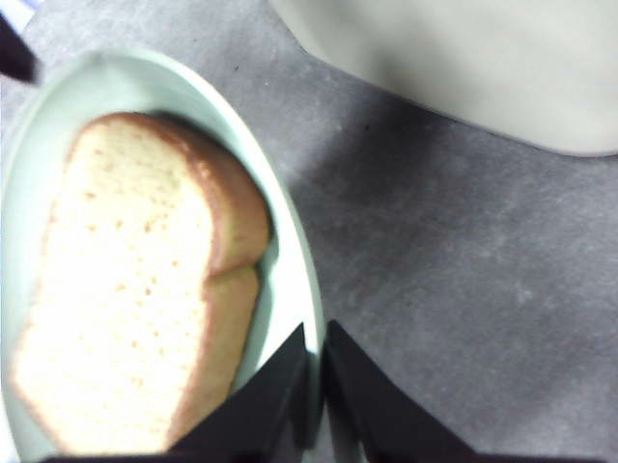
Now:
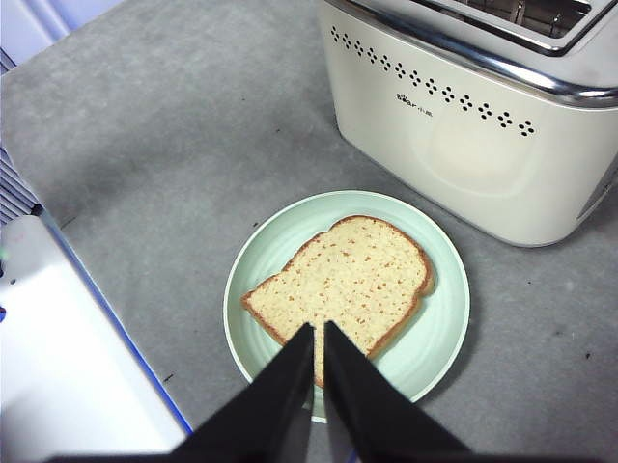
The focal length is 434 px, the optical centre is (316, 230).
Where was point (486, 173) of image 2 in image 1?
[495, 50]
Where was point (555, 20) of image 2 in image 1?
out of view
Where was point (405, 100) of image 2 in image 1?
out of view
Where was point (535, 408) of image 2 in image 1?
out of view
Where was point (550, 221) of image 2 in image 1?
out of view
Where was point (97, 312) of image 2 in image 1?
hidden
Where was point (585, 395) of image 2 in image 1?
out of view
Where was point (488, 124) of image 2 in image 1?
out of view
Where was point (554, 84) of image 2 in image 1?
out of view
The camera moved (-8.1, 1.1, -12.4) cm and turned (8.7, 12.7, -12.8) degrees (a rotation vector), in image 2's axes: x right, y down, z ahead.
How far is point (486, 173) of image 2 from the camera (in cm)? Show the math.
Same point in image 1: (495, 50)
Lens distortion: small
With the camera's turn undone = (495, 50) rotated by (-8.7, -12.7, 12.8) degrees = (410, 161)
Parallax in x = 410 - 486 = -76 px
Pixels from centre = 410 - 316 = 94 px
Depth = (focal length * move right - pixels from centre * move ahead) / parallax = (434 * (-8.1) - 94 * (-12.4)) / (-76) = (-3515.4 - (-1165.6)) / (-76) = -2349.8 / (-76) = 30.9 cm
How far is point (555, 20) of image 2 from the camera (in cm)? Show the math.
Same point in image 1: out of view, so can't triangulate
Estimated depth: about 26.7 cm
